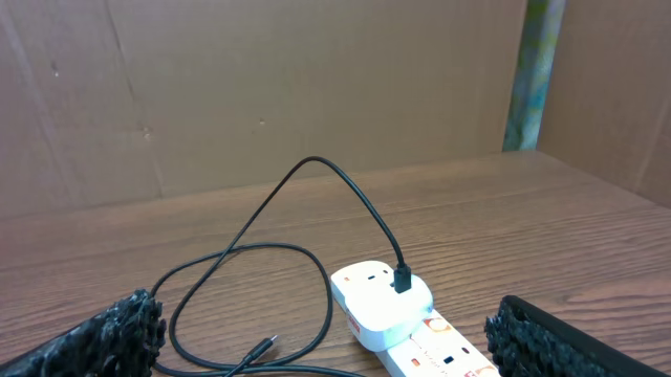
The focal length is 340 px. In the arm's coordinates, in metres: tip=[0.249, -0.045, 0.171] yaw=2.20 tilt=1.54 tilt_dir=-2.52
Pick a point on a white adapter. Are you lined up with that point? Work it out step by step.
White adapter: at (385, 313)
Spot straight below the gripper: below the picture
Gap right in the picture ≈ 0.032 m
Gap up in the picture ≈ 0.122 m
Picture right, in the arm's axes = (cos(yaw), sin(yaw)) = (cos(2.20), sin(2.20)) = (-0.589, 0.808)
Picture up, in the arm's axes = (-sin(yaw), cos(yaw)) = (-0.808, -0.589)
Move = gap right · picture right + gap up · picture up = 0.032 · (-0.589, 0.808) + 0.122 · (-0.808, -0.589) = (-0.117, -0.046) m
New position = tip + move = (0.249, -0.045) + (-0.117, -0.046) = (0.132, -0.091) m
Distance to move = √((-0.117)² + (-0.046)²) = 0.126 m
Lined up (within 0.02 m)? 0.126 ≥ 0.02, so no
